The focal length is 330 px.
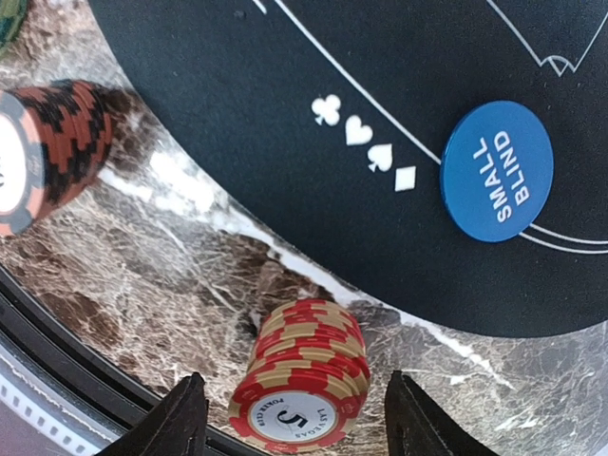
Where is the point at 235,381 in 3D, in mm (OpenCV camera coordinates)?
(-26, 65, 128)

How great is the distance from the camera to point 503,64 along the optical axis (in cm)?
8.4

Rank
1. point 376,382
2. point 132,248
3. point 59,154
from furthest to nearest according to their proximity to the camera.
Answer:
point 376,382 > point 132,248 > point 59,154

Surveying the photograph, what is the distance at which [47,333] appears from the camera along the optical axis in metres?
0.122

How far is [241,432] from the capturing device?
88mm

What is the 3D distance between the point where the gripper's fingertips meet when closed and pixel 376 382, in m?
0.053

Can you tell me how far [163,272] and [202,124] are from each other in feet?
0.176

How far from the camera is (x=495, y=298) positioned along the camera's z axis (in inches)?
4.50

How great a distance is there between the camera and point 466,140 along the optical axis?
9.0 cm

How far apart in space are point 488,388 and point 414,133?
13.8cm

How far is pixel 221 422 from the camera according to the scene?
5.43 inches

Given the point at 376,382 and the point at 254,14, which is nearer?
the point at 254,14

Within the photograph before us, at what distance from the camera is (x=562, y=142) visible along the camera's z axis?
0.304 feet

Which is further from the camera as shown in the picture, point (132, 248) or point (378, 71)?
point (132, 248)

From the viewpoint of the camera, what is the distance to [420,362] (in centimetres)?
12.7

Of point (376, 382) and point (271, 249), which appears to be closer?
point (271, 249)

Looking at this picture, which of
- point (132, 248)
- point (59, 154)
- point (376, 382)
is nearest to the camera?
point (59, 154)

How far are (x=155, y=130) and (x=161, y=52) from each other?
2.5cm

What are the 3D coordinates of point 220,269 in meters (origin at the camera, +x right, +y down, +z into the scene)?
(-0.026, 0.014, 0.109)

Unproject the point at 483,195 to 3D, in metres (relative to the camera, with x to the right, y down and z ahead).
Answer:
(0.062, -0.011, 0.095)

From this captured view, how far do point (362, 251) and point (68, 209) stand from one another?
0.354 ft

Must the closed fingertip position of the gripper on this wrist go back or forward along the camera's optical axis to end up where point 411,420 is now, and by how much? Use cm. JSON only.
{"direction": "back", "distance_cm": 2.1}

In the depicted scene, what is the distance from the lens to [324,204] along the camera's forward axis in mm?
100

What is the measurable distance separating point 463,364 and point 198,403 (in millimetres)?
116

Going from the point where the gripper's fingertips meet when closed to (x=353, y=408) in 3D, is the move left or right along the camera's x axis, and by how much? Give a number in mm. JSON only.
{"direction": "right", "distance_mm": 17}

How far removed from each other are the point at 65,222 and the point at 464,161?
0.469 feet

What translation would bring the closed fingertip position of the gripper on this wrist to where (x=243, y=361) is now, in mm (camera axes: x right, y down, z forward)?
(-21, 2, 30)
